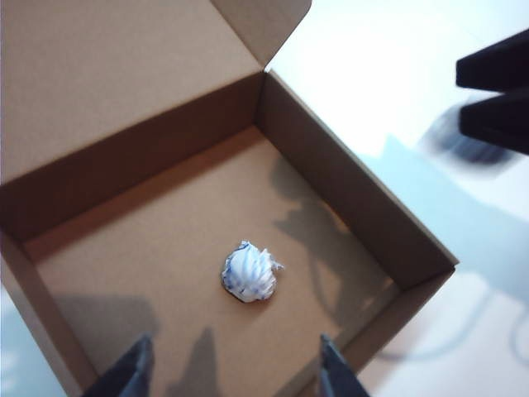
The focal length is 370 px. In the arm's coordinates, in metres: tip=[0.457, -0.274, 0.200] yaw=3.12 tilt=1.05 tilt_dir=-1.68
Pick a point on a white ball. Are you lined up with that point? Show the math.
White ball: pixel (250, 274)
Going straight down, the gripper lands at: (215, 394)
Offset right in the picture: about 0.015 m
Offset up in the picture: about 0.065 m
Picture right, in the arm's axes = (cos(yaw), sin(yaw)) = (cos(3.12), sin(3.12)) = (-1.000, 0.022)
Picture up, in the arm's axes = (-sin(yaw), cos(yaw)) = (-0.022, -1.000)
Move = offset right * picture right + offset up * picture up = 0.015 * (-1.000, 0.022) + 0.065 * (-0.022, -1.000) = (-0.016, -0.065) m
Target = tip + move = (0.457, -0.274) + (-0.016, -0.065) = (0.441, -0.339) m
Length of the move = sqrt((-0.016)^2 + (-0.065)^2) = 0.067 m
Lined up (within 0.02 m)? 0.067 >= 0.02, so no
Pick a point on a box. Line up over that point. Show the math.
Box: pixel (249, 108)
Going straight down, the gripper lands at: (215, 394)
Offset right in the picture: about 0.007 m
Offset up in the picture: about 0.201 m
Picture right, in the arm's axes = (cos(yaw), sin(yaw)) = (cos(3.12), sin(3.12)) = (-1.000, 0.022)
Picture up, in the arm's axes = (-sin(yaw), cos(yaw)) = (-0.022, -1.000)
Move = offset right * picture right + offset up * picture up = 0.007 * (-1.000, 0.022) + 0.201 * (-0.022, -1.000) = (-0.011, -0.201) m
Target = tip + move = (0.457, -0.274) + (-0.011, -0.201) = (0.446, -0.475) m
Length of the move = sqrt((-0.011)^2 + (-0.201)^2) = 0.201 m
Already lined up (within 0.02 m)? 0.201 >= 0.02, so no
